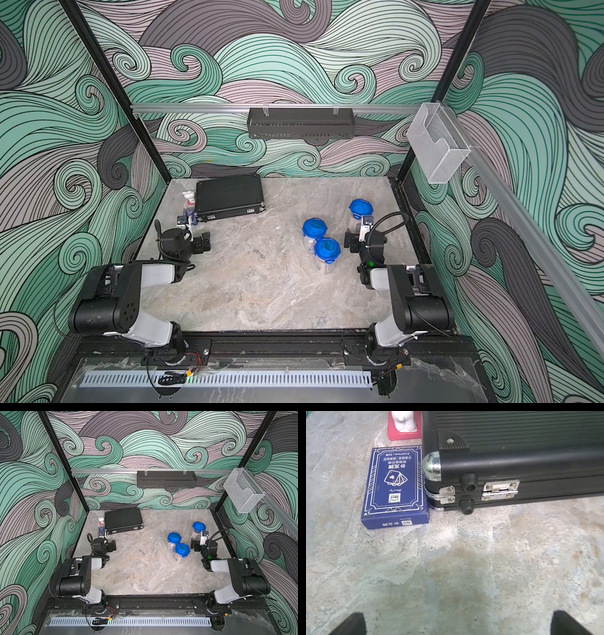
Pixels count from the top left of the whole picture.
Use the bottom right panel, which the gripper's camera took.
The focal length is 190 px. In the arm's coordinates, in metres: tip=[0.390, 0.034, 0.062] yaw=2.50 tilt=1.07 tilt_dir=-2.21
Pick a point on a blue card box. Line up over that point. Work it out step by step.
Blue card box: at (394, 487)
Going straight down, the gripper lands at: (457, 628)
Error right in the picture ≈ -0.065 m
Error up in the picture ≈ 0.116 m
Picture right, in the arm's axes = (cos(yaw), sin(yaw)) = (cos(2.50), sin(2.50)) = (-0.801, 0.598)
Picture up, in the arm's axes = (-sin(yaw), cos(yaw)) = (-0.598, -0.801)
Move = error right × picture right + error up × picture up = -0.065 × (-0.801, 0.598) + 0.116 × (-0.598, -0.801) = (-0.017, -0.132) m
New position = tip + move = (0.390, 0.034) + (-0.017, -0.132) = (0.373, -0.098) m
Distance to move = √((-0.017)² + (-0.132)²) = 0.133 m
Lined up before the move (within 0.02 m)? 0.133 ≥ 0.02, so no
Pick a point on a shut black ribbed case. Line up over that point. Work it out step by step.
Shut black ribbed case: at (569, 412)
Going straight down, the gripper lands at: (457, 628)
Error right in the picture ≈ 0.109 m
Error up in the picture ≈ 0.164 m
Picture right, in the arm's axes = (cos(yaw), sin(yaw)) = (cos(2.50), sin(2.50)) = (-0.801, 0.598)
Picture up, in the arm's axes = (-sin(yaw), cos(yaw)) = (-0.598, -0.801)
Move = error right × picture right + error up × picture up = 0.109 × (-0.801, 0.598) + 0.164 × (-0.598, -0.801) = (-0.185, -0.066) m
New position = tip + move = (0.390, 0.034) + (-0.185, -0.066) = (0.205, -0.032) m
Distance to move = √((-0.185)² + (-0.066)²) = 0.196 m
Lined up before the move (within 0.02 m)? 0.196 ≥ 0.02, so no
